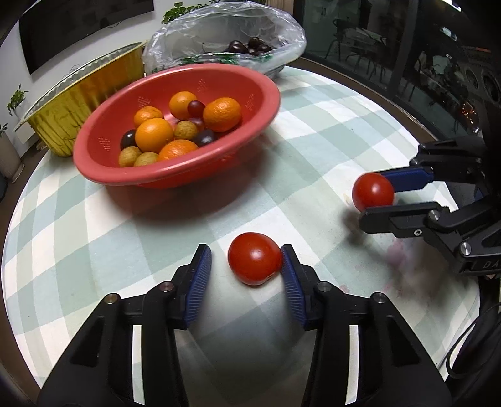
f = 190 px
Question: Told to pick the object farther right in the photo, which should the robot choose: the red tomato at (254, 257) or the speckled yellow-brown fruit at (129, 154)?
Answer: the red tomato

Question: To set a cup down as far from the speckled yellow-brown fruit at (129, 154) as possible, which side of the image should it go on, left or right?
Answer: right

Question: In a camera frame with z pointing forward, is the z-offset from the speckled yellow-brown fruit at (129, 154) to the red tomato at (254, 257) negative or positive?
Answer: negative

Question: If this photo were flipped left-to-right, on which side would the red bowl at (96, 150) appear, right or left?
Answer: right

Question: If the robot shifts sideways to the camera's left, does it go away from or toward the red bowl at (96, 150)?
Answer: toward

